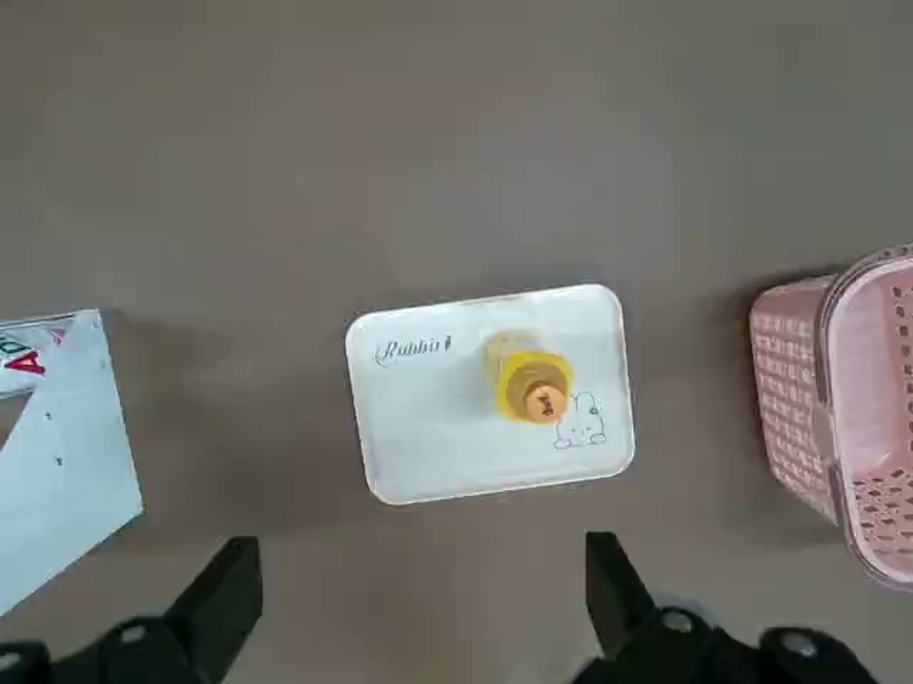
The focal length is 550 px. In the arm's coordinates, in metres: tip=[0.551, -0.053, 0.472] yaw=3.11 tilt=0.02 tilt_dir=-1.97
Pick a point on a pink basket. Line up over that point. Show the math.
Pink basket: at (832, 338)
Where the gripper would land: (448, 354)
Offset right in the image ≈ 0.315 m
Offset up in the image ≈ 0.029 m
Image right, in the arm's axes = (cos(yaw), sin(yaw)) = (cos(3.11), sin(3.11)) = (-1.000, 0.032)
Image up, in the arm's axes = (-sin(yaw), cos(yaw)) = (-0.032, -1.000)
Move = offset right · image right + offset up · image up = 0.315 · (-1.000, 0.032) + 0.029 · (-0.032, -1.000) = (-0.316, -0.019) m
Goal = tip + move = (0.551, -0.053) + (-0.316, -0.019) = (0.235, -0.072) m
Distance to move = √((-0.316)² + (-0.019)²) = 0.317 m
Already lined up (within 0.02 m)? 0.317 ≥ 0.02, so no
